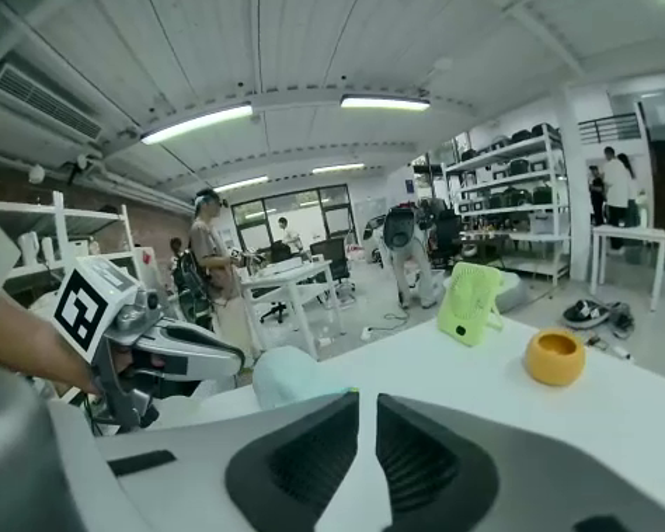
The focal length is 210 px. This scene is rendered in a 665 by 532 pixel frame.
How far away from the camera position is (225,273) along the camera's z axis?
156.8 cm

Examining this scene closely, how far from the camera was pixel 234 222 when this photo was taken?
5435 millimetres

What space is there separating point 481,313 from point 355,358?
0.279 metres

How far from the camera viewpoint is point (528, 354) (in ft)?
0.756

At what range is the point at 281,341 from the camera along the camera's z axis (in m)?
2.418

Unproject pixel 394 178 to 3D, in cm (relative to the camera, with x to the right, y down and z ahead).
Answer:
(163.7, -241.6, 552.9)

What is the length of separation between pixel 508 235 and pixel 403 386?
122.27 inches

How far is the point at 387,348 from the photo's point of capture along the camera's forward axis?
1.412 feet

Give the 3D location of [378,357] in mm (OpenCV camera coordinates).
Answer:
(92, 190, 409)

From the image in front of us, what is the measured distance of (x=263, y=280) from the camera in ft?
5.944

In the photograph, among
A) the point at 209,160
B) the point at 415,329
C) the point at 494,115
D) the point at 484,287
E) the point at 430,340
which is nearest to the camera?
the point at 484,287

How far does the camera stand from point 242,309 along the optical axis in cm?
171.2

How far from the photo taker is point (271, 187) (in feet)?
17.446

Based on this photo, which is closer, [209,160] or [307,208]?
[209,160]

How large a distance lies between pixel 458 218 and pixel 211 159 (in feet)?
14.658

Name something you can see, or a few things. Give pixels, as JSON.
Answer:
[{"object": "pouch", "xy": [292, 375]}]

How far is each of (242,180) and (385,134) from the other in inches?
121.95

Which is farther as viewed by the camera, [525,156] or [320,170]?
[320,170]
